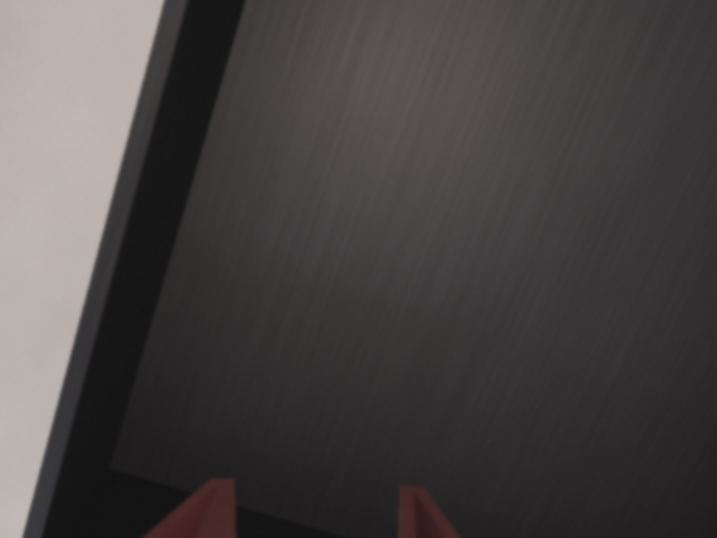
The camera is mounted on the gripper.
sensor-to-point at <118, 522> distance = 16.6 centimeters.
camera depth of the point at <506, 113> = 15.5 centimeters.
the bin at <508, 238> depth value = 16.4 centimeters.
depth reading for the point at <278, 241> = 16.4 centimeters.
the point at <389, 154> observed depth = 15.8 centimeters.
